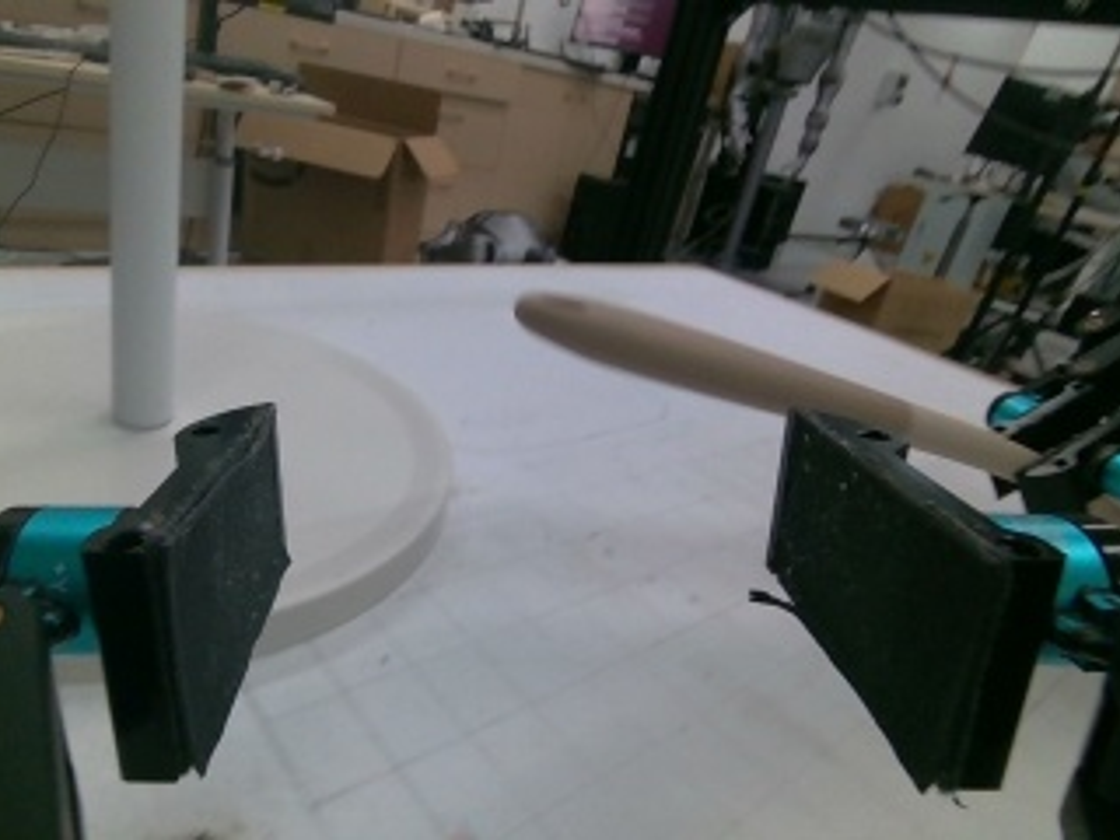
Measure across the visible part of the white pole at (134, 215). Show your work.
Physical size ≈ 1.8 cm
Endpoints: (110, 215), (176, 215)
Size in the image = 176 - 110 = 66 px
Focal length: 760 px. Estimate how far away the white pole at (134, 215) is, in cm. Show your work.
Distance = focal length × physical size / size in the image = 760 × 1.8 / 66 = 20.7 cm
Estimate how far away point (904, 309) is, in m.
2.608
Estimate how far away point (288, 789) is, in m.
0.154
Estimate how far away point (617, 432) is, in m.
0.344
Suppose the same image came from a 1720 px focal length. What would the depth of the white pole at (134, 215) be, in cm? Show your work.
Distance = focal length × physical size / size in the image = 1720 × 1.8 / 66 = 46.9 cm
